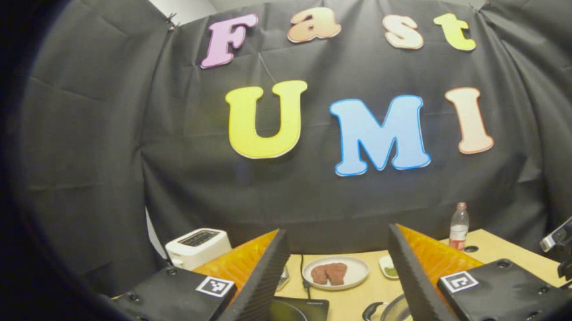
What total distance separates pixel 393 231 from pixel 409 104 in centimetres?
75.8

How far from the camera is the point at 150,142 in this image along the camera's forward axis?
0.908 metres

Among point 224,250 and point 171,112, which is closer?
point 224,250

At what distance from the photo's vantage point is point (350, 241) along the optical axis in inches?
29.16

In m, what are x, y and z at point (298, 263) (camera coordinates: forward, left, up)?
(0.707, -0.025, -0.440)

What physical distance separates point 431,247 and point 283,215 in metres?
0.744

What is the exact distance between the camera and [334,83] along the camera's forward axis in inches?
30.55

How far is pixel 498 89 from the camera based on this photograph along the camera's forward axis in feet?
1.811

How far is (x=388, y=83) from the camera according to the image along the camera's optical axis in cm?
71.9

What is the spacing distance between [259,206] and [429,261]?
30.85 inches

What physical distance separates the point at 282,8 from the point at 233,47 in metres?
0.383

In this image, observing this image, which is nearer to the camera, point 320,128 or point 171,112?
point 320,128

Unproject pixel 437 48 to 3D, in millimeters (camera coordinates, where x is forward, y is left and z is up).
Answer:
(657, -675, 583)

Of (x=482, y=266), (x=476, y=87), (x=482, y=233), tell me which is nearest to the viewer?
(x=482, y=266)

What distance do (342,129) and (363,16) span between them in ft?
2.256

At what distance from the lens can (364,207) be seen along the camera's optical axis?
0.729 metres

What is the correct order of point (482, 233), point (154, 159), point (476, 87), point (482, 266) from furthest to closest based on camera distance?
point (154, 159) > point (476, 87) > point (482, 233) > point (482, 266)

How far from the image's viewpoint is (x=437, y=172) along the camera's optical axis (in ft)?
2.148

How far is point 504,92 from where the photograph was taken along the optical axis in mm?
536

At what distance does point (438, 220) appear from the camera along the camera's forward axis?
2.109 ft

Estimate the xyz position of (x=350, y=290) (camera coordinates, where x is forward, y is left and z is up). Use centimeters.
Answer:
(48.5, -15.6, -43.9)

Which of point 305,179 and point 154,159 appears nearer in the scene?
point 305,179

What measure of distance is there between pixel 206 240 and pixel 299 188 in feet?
1.336
